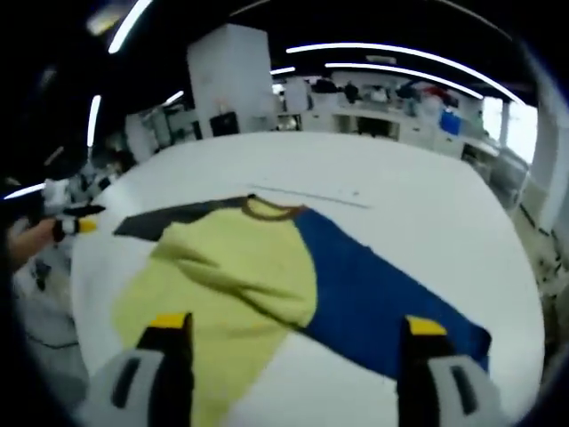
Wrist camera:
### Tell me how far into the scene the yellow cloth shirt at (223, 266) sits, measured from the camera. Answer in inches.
8.8 in

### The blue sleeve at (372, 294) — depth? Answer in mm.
199 mm

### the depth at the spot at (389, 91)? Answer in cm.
388.6 cm

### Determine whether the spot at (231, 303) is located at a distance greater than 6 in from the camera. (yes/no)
yes

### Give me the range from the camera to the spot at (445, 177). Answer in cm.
42.5 cm

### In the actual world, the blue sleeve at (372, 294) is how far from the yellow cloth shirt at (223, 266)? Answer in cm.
18.8 cm

